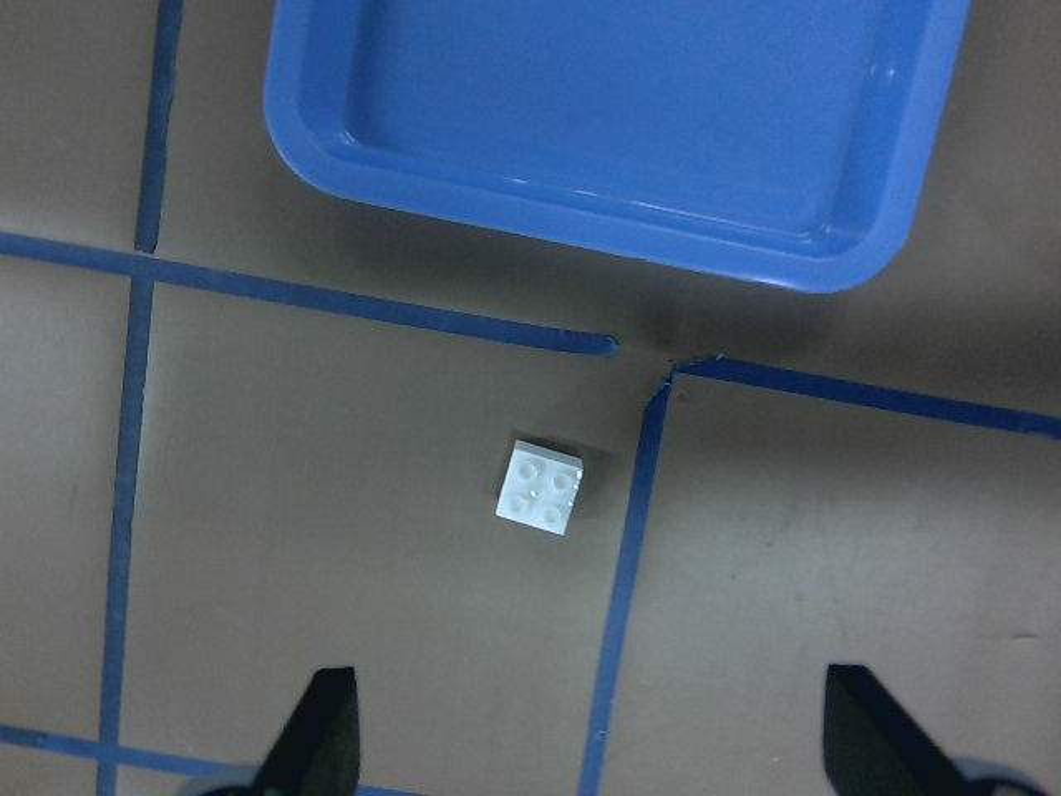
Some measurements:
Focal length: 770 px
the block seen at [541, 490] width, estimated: 33 mm
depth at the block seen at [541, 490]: 341 mm
